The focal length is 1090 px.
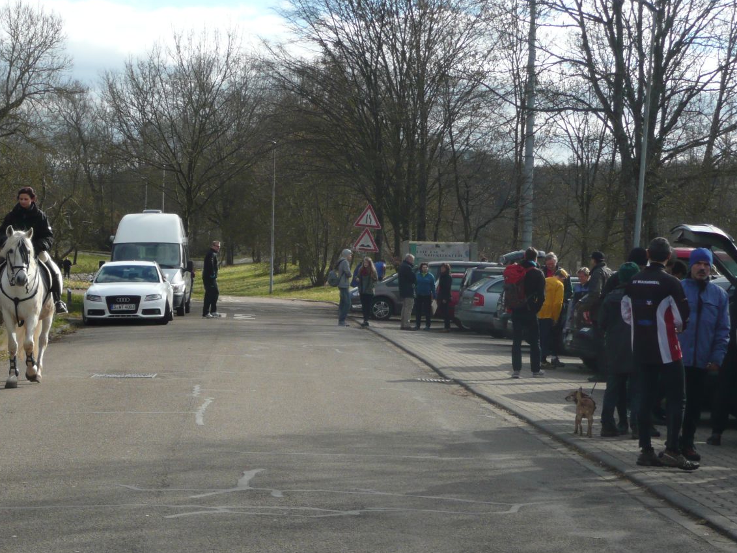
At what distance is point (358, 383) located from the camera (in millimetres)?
15760

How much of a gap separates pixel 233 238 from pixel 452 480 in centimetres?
6485

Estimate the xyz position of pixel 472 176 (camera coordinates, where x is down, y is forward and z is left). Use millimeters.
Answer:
(-4442, 48397, -4603)

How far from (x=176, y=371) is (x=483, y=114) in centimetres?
2716

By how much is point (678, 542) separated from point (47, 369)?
1145 centimetres

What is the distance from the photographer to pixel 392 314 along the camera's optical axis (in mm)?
34203

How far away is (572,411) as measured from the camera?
44.4ft

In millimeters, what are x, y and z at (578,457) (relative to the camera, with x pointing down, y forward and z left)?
(1718, 10309, -1993)

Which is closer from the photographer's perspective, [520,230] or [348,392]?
[348,392]

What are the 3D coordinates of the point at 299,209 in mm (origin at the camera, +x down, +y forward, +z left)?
(-3767, 61298, 3860)

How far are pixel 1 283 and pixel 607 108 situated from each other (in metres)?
20.7

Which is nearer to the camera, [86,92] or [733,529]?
[733,529]

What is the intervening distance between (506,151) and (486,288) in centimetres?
1862

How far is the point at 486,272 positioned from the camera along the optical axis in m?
29.5

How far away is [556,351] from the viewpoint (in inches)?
759

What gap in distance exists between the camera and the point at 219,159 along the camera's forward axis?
182 ft

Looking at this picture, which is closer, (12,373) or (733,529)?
(733,529)

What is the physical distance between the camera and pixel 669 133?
32.0 metres

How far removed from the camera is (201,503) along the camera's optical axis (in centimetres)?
739

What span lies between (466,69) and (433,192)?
1128 centimetres

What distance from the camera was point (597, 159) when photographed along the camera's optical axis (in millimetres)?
44322

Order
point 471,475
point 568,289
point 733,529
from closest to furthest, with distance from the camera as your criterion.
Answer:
point 733,529 < point 471,475 < point 568,289

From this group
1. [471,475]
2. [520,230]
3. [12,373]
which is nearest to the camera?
[471,475]
